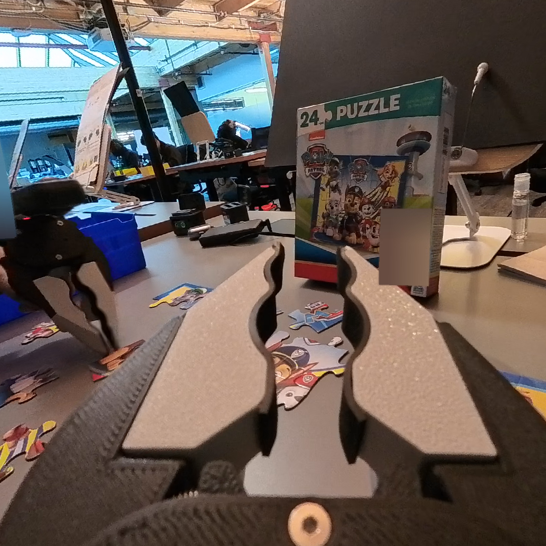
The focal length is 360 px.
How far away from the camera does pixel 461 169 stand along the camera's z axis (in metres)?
0.365

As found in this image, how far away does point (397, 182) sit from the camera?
1.184ft

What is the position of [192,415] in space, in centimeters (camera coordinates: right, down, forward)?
(-1.5, 2.8, 7.1)

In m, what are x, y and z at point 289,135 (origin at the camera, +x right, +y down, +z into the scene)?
(0.032, -0.213, 0.559)

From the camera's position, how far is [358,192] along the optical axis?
1.299ft

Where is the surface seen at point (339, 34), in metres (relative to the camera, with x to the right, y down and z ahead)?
(0.097, -0.329, 0.492)

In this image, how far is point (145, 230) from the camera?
0.960 m

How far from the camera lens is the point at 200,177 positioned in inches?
126.98

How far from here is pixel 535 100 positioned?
1.024 ft

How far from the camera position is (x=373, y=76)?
17.62 inches

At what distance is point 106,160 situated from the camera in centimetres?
127.8

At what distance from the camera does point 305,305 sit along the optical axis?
1.369 ft
